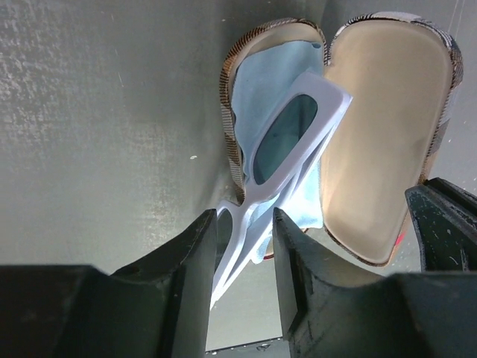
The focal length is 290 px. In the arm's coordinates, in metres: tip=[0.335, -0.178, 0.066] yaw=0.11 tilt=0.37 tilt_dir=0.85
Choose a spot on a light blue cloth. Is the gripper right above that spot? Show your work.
Light blue cloth: pixel (267, 72)
Going straight down, the gripper lands at: (243, 215)
Error right in the picture: about 0.021 m
Error up in the picture: about 0.062 m
Picture right, in the arm's axes = (cos(yaw), sin(yaw)) = (cos(0.11), sin(0.11)) = (0.994, 0.110)
Picture up, in the arm's axes = (-sin(yaw), cos(yaw)) = (-0.110, 0.994)
Move = error right * picture right + error up * picture up = 0.021 * (0.994, 0.110) + 0.062 * (-0.110, 0.994) = (0.014, 0.064) m
New position = tip + move = (0.335, -0.178) + (0.014, 0.064) = (0.349, -0.114) m
Length of the move = sqrt(0.014^2 + 0.064^2) = 0.066 m
Lined up (within 0.02 m)? 0.066 >= 0.02, so no
